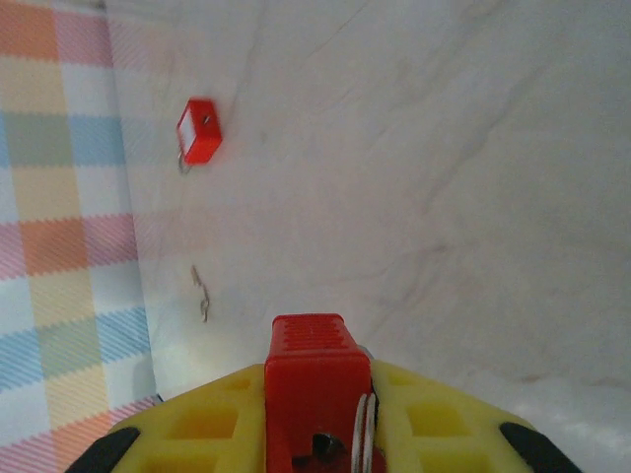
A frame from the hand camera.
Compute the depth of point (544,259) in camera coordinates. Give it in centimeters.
~12.2 cm
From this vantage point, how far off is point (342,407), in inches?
~2.9 in
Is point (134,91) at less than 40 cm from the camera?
Nope
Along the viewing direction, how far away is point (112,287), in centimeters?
~68.9 cm
